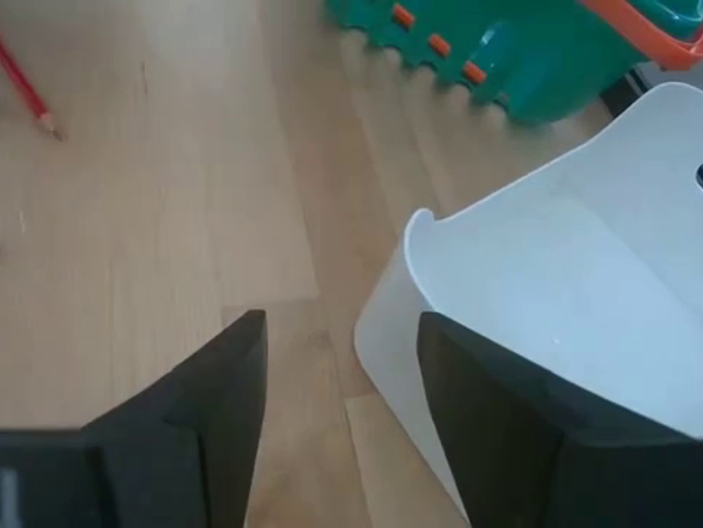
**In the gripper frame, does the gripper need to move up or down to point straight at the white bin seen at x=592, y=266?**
down

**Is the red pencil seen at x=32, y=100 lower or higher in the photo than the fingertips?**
higher

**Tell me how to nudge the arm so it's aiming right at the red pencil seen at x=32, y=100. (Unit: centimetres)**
left: 14.3 cm, up: 4.9 cm

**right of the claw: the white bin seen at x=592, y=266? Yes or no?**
yes

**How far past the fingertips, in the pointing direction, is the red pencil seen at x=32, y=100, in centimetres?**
16.1 cm

